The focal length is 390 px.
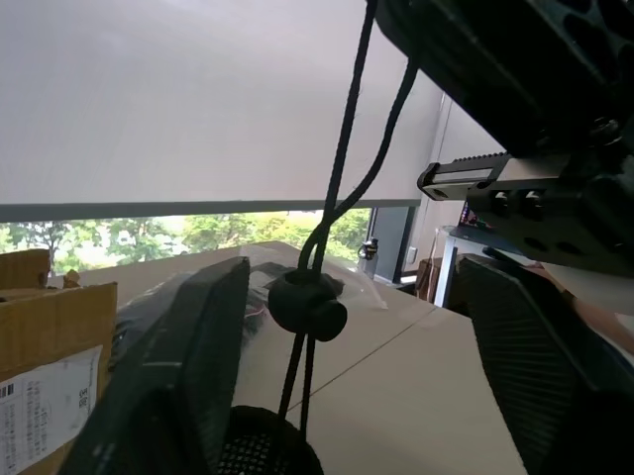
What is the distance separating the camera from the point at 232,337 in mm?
84

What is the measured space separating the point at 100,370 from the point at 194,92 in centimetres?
52.2

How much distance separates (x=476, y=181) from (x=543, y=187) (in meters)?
0.03

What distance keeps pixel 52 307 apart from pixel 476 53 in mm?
244

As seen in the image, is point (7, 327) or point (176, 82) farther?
point (176, 82)

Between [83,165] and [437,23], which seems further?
[83,165]

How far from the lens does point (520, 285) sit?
0.08 metres

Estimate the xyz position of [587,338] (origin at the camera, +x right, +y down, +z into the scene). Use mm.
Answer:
(44, 16, 63)

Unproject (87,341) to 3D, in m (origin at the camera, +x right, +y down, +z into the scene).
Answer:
(-0.147, 0.066, 0.248)

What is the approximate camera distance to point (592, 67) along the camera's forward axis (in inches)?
2.66

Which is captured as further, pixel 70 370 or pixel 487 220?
pixel 70 370

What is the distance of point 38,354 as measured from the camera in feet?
0.73

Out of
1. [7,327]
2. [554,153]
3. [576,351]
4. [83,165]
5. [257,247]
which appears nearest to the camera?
[576,351]

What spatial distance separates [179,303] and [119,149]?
0.61 metres

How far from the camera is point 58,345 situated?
23.2 centimetres

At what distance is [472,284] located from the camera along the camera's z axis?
0.316ft

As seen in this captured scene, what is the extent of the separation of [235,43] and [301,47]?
0.17 metres

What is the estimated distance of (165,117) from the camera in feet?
2.08

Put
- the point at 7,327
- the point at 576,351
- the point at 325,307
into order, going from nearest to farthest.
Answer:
1. the point at 576,351
2. the point at 325,307
3. the point at 7,327

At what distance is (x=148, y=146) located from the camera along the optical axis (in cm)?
62.7

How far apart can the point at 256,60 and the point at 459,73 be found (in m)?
0.73

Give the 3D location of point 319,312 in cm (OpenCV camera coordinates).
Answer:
(0.1, 2.1, 11.0)

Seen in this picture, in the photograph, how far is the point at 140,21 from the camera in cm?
56.0
